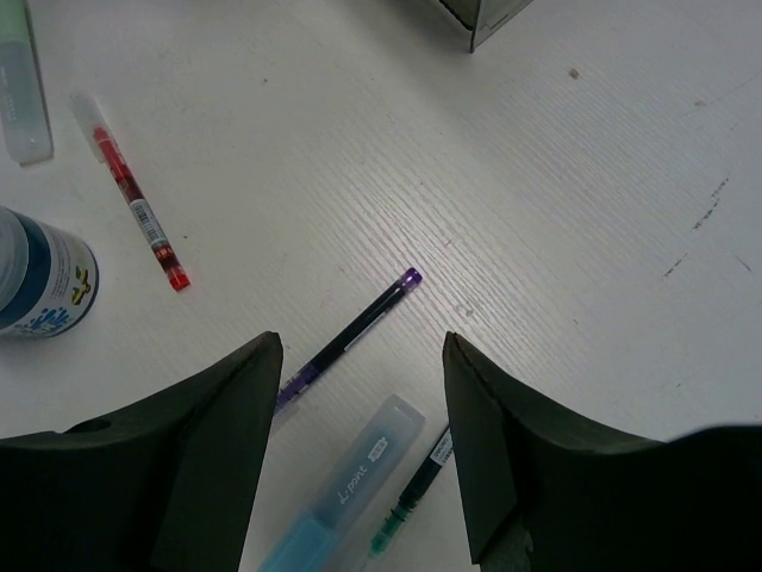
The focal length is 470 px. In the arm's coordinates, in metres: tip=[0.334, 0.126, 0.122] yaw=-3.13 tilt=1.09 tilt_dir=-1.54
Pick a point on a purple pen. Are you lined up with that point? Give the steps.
Purple pen: at (347, 340)
Going straight down, the gripper lands at: (378, 362)
Offset right in the image ≈ -0.017 m
Offset up in the image ≈ 0.011 m
Image right, in the arm's axes = (cos(yaw), sin(yaw)) = (cos(-3.13), sin(-3.13)) = (-1.000, -0.012)
Image up, in the arm's axes = (-sin(yaw), cos(yaw)) = (0.012, -1.000)
Move = offset right × image right + offset up × image up = -0.017 × (-1.000, -0.012) + 0.011 × (0.012, -1.000) = (0.017, -0.011) m
Goal = tip + move = (0.334, 0.126) + (0.017, -0.011) = (0.351, 0.115) m
Length of the move = √(0.017² + (-0.011)²) = 0.02025 m
Lined up (within 0.02 m)? 0.02025 ≥ 0.02, so no
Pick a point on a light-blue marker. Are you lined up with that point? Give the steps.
Light-blue marker: at (347, 493)
Going straight down, the gripper lands at: (378, 362)
Offset right in the image ≈ -0.016 m
Offset up in the image ≈ -0.067 m
Image right, in the arm's axes = (cos(yaw), sin(yaw)) = (cos(-3.13), sin(-3.13)) = (-1.000, -0.012)
Image up, in the arm's axes = (-sin(yaw), cos(yaw)) = (0.012, -1.000)
Move = offset right × image right + offset up × image up = -0.016 × (-1.000, -0.012) + (-0.067) × (0.012, -1.000) = (0.015, 0.067) m
Goal = tip + move = (0.334, 0.126) + (0.015, 0.067) = (0.349, 0.193) m
Length of the move = √(0.015² + 0.067²) = 0.069 m
Lined up (within 0.02 m)? 0.069 ≥ 0.02, so no
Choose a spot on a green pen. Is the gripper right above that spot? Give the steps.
Green pen: at (411, 502)
Going straight down, the gripper lands at: (378, 362)
Offset right in the image ≈ 0.017 m
Offset up in the image ≈ -0.071 m
Image right, in the arm's axes = (cos(yaw), sin(yaw)) = (cos(-3.13), sin(-3.13)) = (-1.000, -0.012)
Image up, in the arm's axes = (-sin(yaw), cos(yaw)) = (0.012, -1.000)
Move = offset right × image right + offset up × image up = 0.017 × (-1.000, -0.012) + (-0.071) × (0.012, -1.000) = (-0.018, 0.071) m
Goal = tip + move = (0.334, 0.126) + (-0.018, 0.071) = (0.316, 0.197) m
Length of the move = √((-0.018)² + 0.071²) = 0.073 m
Lined up (within 0.02 m)? 0.073 ≥ 0.02, so no
